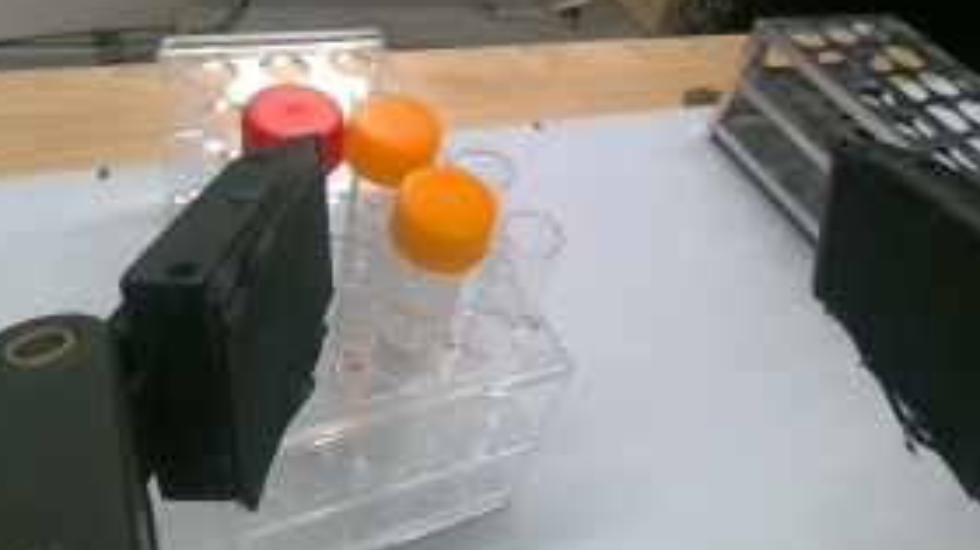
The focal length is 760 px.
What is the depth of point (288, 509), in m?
0.186
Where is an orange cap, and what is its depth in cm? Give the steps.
Position in the image: (442, 218)
Opposite edges: (430, 271), (456, 169)
Size in pixels = √((456 − 430)² + (271 − 169)²) = 105 px
Real size ≈ 2.1 cm
Depth = focal length × real size / size in pixels = 760 × 2.1 / 105 = 15.2 cm
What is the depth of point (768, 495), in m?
0.255
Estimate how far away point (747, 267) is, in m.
0.342
